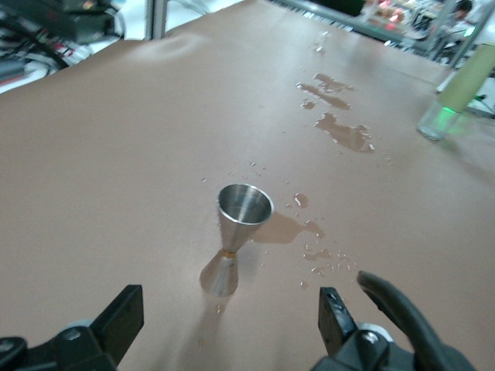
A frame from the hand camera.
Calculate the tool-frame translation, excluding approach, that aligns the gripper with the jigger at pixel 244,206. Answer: You'd move 0.6cm to the right and 3.7cm up.
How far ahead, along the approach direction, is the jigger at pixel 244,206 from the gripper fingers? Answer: Something like 10.9cm.
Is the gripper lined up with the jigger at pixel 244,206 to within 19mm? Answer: No.
